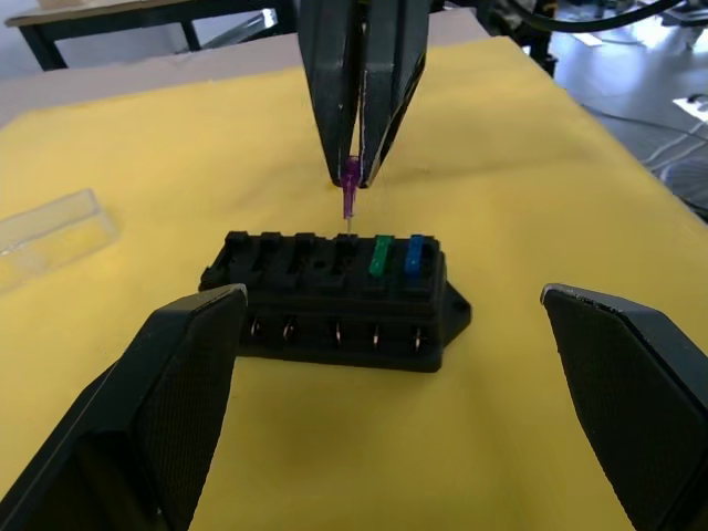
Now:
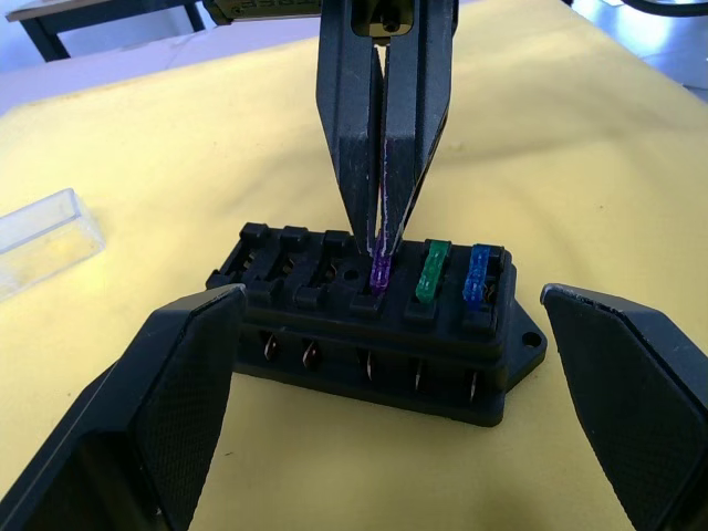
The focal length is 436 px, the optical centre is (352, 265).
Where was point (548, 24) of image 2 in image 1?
[510, 63]
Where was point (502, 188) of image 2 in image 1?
[458, 199]
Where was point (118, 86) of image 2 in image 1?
[124, 99]
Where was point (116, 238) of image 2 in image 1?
[128, 231]
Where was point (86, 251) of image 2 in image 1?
[102, 241]
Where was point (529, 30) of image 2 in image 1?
[494, 67]
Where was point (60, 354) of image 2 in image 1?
[83, 323]
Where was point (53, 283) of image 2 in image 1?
[73, 267]
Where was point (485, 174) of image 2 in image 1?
[445, 187]
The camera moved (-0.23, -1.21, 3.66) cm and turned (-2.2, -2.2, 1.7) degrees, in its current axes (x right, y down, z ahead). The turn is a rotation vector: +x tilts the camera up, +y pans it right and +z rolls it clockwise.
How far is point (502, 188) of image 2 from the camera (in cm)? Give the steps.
In image 1: (458, 199)
Lens distortion: small
Corrected for the turn = (458, 199) rotated by (2.2, 2.2, -1.7) degrees = (474, 178)
Parallax in x = 474 - 502 = -28 px
Pixels from centre = 474 - 352 = 122 px
Depth = (focal length * move right - pixels from centre * move ahead) / parallax = (436 * (-0.23) - 122 * 3.66) / (-28) = (-100.28 - 446.52) / (-28) = -546.8 / (-28) = 19.5 cm
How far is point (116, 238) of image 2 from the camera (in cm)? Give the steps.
In image 1: (128, 231)
Lens distortion: small
Corrected for the turn = (128, 231) rotated by (2.2, 2.2, -1.7) degrees = (147, 221)
Parallax in x = 147 - 116 = 31 px
Pixels from centre = 147 - 352 = -205 px
Depth = (focal length * move right - pixels from centre * move ahead) / parallax = (436 * (-0.23) - (-205) * 3.66) / 31 = (-100.28 - (-750.3)) / 31 = 650.02 / 31 = 21.0 cm
